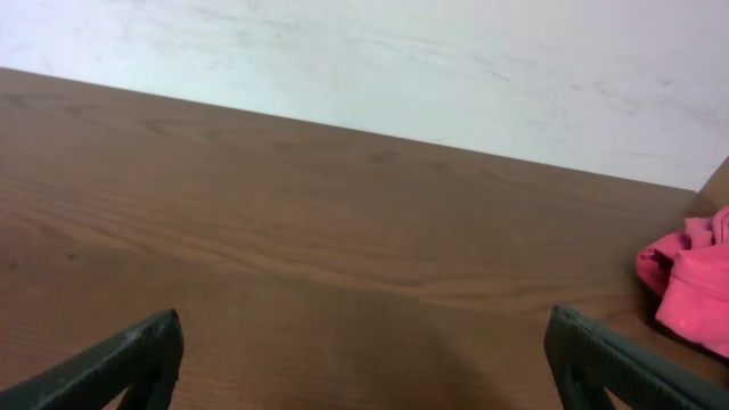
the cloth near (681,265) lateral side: right
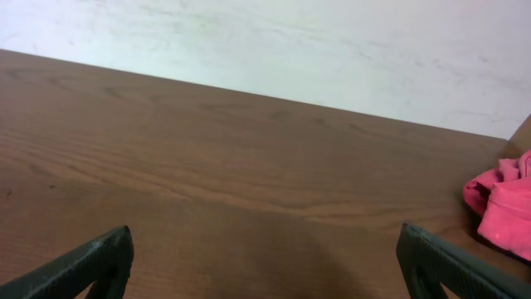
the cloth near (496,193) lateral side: right
